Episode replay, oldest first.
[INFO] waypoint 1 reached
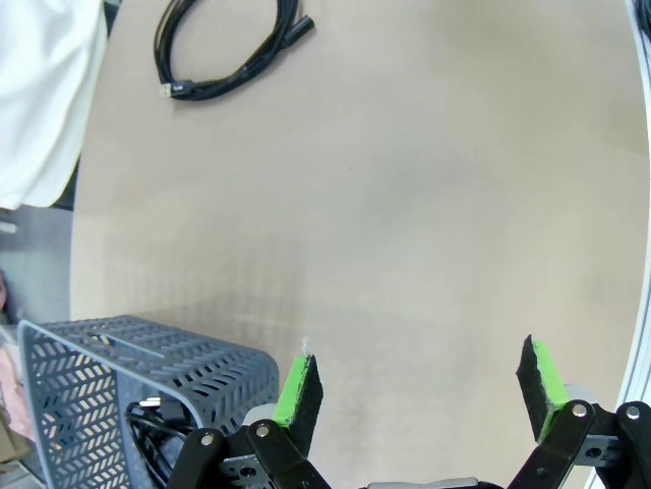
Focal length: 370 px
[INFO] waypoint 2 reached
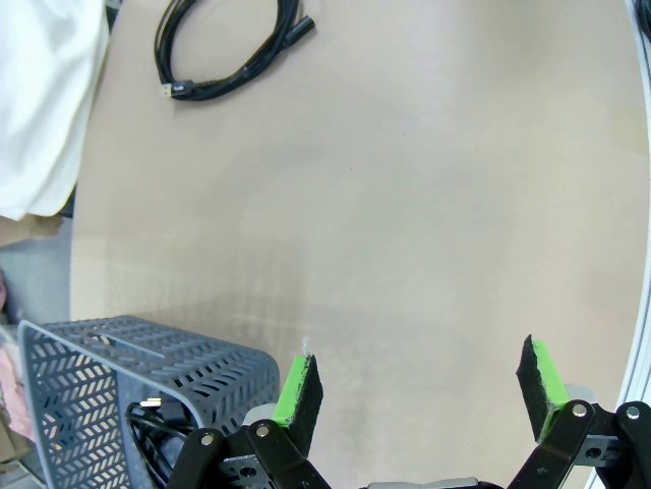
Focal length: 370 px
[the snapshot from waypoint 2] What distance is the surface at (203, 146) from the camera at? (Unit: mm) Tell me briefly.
It's about 324 millimetres away.
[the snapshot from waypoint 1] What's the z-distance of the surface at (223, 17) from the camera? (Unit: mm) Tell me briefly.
The depth is 318 millimetres.
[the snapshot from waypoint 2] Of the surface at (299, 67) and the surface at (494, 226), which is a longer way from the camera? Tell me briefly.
The surface at (299, 67) sits farther back.
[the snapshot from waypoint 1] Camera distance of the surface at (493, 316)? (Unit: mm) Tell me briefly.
257 millimetres.
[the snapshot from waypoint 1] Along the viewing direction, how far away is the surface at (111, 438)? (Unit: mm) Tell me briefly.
345 millimetres from the camera.
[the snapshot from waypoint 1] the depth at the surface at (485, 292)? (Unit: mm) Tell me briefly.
Looks like 259 millimetres.
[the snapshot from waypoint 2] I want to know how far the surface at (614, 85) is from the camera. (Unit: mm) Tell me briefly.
It's 220 millimetres away.
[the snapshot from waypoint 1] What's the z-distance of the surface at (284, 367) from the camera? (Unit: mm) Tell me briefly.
Close to 305 millimetres.
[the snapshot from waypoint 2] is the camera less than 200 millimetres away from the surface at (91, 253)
No.
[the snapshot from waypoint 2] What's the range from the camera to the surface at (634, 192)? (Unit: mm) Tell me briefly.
220 millimetres from the camera.
